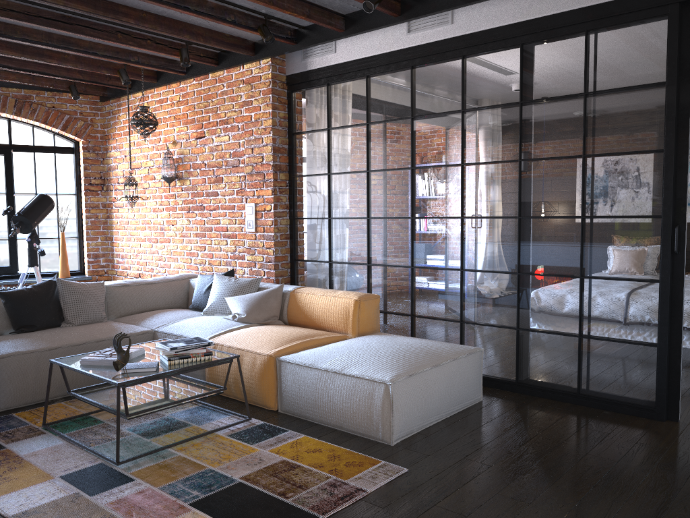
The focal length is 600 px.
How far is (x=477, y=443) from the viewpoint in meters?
3.18

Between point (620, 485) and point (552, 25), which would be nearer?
point (620, 485)

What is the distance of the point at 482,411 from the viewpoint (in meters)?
3.70

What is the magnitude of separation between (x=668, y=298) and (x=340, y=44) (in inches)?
121

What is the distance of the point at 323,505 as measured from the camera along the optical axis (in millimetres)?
2490

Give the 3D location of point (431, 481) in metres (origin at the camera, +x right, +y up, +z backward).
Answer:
(0.40, -1.00, -2.73)

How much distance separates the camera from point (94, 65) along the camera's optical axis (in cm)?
570

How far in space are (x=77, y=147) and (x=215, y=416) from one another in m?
4.86

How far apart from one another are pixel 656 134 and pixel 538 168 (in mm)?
714

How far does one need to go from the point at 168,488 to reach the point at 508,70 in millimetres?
3227

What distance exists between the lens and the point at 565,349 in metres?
3.84

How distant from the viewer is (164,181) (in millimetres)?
6326

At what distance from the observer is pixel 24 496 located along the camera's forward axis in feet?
8.50

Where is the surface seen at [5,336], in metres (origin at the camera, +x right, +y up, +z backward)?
(-2.39, -0.52, -4.21)

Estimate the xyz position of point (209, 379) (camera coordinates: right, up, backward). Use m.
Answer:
(-0.93, -0.79, -4.08)

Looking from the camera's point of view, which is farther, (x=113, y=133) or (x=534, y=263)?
(x=113, y=133)

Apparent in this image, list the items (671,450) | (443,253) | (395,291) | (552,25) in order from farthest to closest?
(395,291), (443,253), (552,25), (671,450)

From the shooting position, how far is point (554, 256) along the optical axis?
12.6 feet

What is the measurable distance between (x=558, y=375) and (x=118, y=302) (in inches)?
139

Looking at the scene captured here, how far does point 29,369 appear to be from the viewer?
3.84 meters

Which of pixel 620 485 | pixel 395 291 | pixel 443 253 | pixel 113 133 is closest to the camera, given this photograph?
pixel 620 485

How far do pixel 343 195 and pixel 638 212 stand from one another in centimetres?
229

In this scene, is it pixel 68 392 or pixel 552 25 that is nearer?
pixel 68 392
